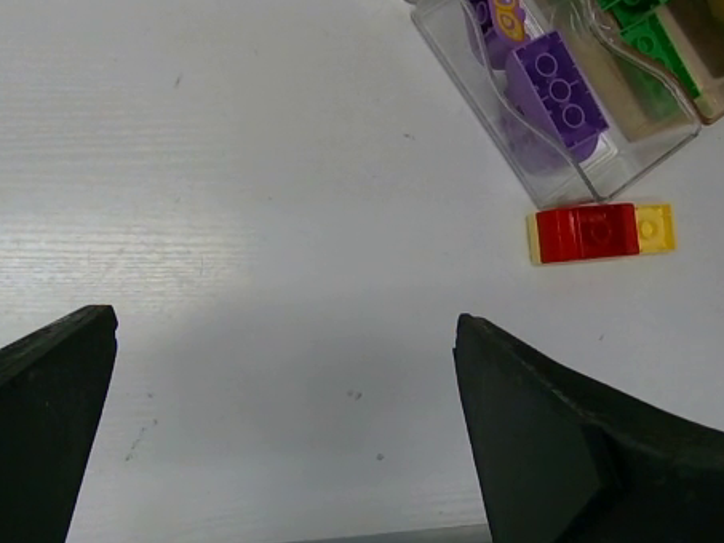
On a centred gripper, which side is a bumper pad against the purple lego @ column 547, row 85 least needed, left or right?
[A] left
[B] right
A
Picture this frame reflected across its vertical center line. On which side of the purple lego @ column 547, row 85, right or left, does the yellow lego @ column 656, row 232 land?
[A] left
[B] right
A
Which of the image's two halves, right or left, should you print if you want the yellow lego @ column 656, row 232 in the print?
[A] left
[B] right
B
